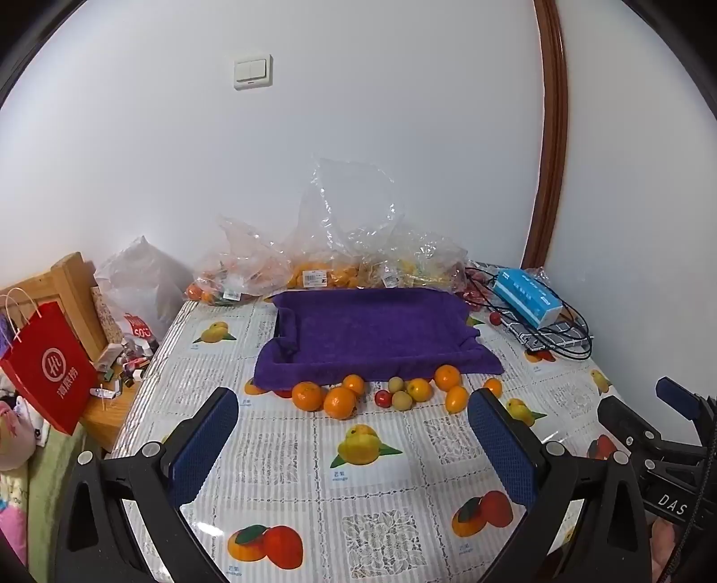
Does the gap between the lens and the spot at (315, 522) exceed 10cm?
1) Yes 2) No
1
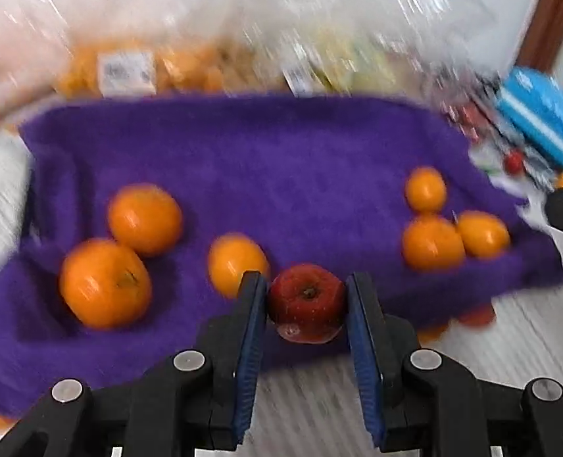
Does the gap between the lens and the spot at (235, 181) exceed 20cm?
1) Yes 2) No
1
